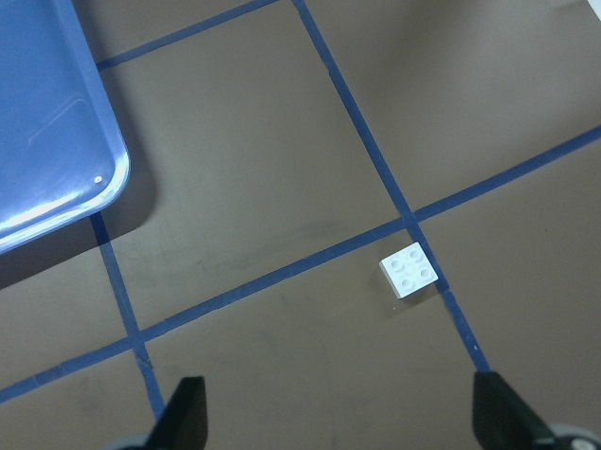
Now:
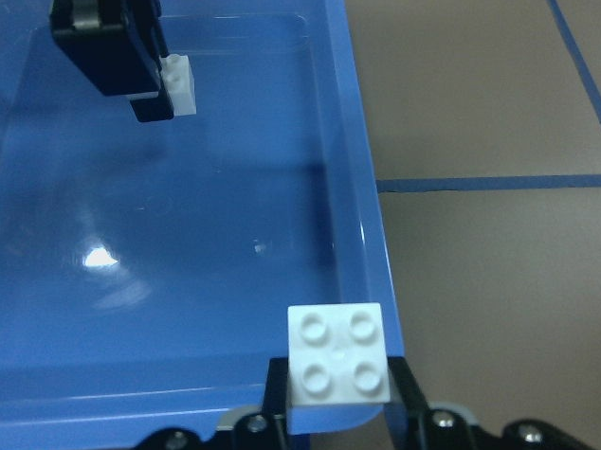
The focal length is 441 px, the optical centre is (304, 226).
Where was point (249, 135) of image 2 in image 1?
[15, 57]
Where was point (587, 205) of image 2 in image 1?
[260, 22]
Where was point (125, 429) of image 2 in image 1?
out of view
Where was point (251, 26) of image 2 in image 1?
out of view
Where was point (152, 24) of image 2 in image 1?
moved
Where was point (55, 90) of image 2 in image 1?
out of view
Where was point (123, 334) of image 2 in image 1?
out of view
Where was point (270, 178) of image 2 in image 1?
[38, 83]
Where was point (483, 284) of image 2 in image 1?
[195, 102]
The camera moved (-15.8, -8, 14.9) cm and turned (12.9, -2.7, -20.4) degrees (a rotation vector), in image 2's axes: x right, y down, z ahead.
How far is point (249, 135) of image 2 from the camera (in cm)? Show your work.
Match in image 1: (15, 57)
Lens distortion: small
With the camera's turn undone = (15, 57) rotated by (-12.9, 2.7, 20.4) degrees = (116, 89)
Disparity in x = 116 − 249 = -133 px
Pixels from centre = 116 − 304 = -188 px
Depth = (focal length × move right − pixels from centre × move ahead) / disparity = (441 × (-15.8) − (-188) × 14.9) / (-133) = (-6967.8 − (-2801.2)) / (-133) = -4166.6 / (-133) = 31.3 cm
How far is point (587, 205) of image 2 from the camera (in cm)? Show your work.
Match in image 1: (260, 22)
Lens distortion: small
With the camera's turn undone = (260, 22) rotated by (-12.9, 2.7, 20.4) degrees = (335, 132)
Disparity in x = 335 − 587 = -252 px
Pixels from centre = 335 − 304 = 31 px
Depth = (focal length × move right − pixels from centre × move ahead) / disparity = (441 × (-15.8) − 31 × 14.9) / (-252) = (-6967.8 − 461.9) / (-252) = -7429.7 / (-252) = 29.5 cm
